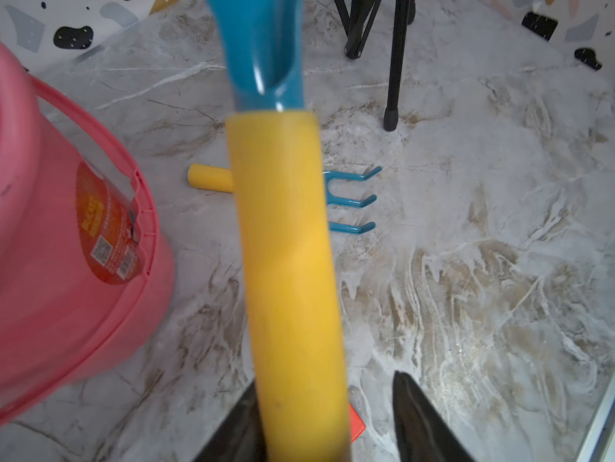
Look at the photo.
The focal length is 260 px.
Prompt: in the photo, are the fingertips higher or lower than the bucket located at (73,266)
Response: lower

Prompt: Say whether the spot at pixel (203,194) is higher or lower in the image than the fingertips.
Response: higher

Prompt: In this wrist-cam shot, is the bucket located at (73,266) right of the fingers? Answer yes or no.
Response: no

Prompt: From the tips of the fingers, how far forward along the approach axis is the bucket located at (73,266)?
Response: ~5.4 centimetres

